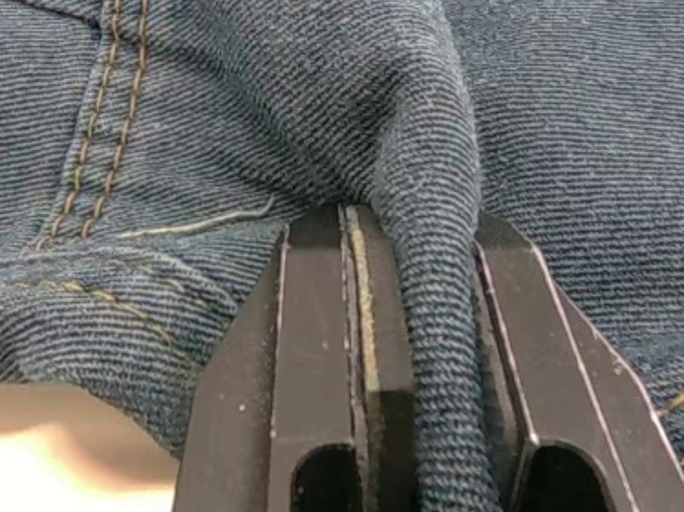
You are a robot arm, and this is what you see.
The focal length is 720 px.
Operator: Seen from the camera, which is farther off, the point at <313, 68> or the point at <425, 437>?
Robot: The point at <313, 68> sits farther back.
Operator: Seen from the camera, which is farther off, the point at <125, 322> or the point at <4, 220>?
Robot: The point at <4, 220> sits farther back.
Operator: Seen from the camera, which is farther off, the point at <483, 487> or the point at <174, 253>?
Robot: The point at <174, 253> sits farther back.
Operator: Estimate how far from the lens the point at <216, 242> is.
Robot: 9.5 cm.
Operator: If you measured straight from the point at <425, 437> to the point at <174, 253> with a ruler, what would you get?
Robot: I get 4.3 cm.
